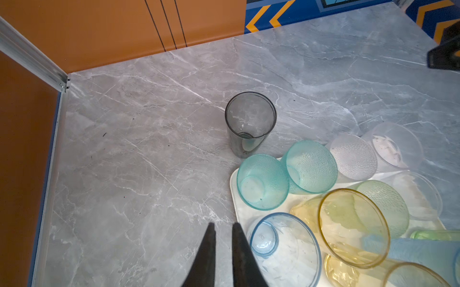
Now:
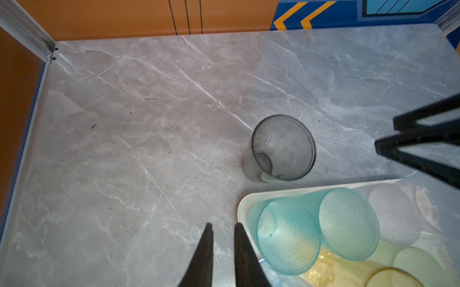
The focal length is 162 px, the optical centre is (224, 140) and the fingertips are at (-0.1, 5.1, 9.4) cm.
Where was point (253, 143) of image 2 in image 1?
[228, 122]
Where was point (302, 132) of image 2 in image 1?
[265, 102]
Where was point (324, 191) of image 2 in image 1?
[290, 146]
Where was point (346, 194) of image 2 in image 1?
[308, 144]
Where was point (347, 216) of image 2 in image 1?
[311, 162]
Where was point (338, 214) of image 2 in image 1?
[303, 162]
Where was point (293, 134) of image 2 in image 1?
[260, 106]
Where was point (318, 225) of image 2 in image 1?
[287, 173]
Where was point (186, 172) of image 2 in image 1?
[184, 159]
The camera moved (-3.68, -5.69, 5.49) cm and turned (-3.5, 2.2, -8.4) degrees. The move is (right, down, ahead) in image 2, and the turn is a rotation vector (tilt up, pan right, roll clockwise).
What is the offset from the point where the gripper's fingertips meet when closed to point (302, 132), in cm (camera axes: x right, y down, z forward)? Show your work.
Same point in image 1: (265, 102)
Lens distortion: small
Without the rotation = (265, 102) rotated by (3.5, -2.2, 8.4) degrees = (265, 98)
Shift in x = 265 − 302 = -37 px
Pixels from centre = 265 − 224 = 41 px
Depth = (focal length × move right − pixels from centre × move ahead) ÷ shift = (162 × (-3.68) − 41 × 5.49) ÷ (-37) = (-596.16 − 225.09) ÷ (-37) = -821.25 ÷ (-37) = 22.2 cm
Right of the camera = (x − centre x) × depth ÷ focal length = (302 − 224) × 22.2 ÷ 162 = 10.7 cm
Down from the camera = (y − centre y) × depth ÷ focal length = (132 − 140) × 22.2 ÷ 162 = -1.1 cm
From the fingertips = (right, down, depth) − fingertips = (10.7, -1.1, 22.2) − (-0.1, 5.1, 9.4) = (10.8, -6.2, 12.8) cm
Is that point where the fingertips would close? no
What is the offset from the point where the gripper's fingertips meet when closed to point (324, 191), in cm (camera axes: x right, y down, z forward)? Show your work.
Same point in image 1: (290, 146)
Lens distortion: small
Without the rotation = (290, 146) rotated by (3.5, -2.2, 8.4) degrees = (282, 145)
Shift in y = 145 − 191 = -46 px
Pixels from centre = 145 − 140 = 5 px
Depth = (focal length × move down − pixels from centre × move ahead) ÷ shift = (162 × (-5.69) − 5 × 5.49) ÷ (-46) = (-921.78 − 27.45) ÷ (-46) = -949.23 ÷ (-46) = 20.6 cm
Right of the camera ≈ 12.8 cm
Down from the camera ≈ 6.2 cm
From the fingertips = (right, down, depth) − fingertips = (12.8, 6.2, 20.6) − (-0.1, 5.1, 9.4) = (12.9, 1.1, 11.2) cm
Is that point where the fingertips would close? no
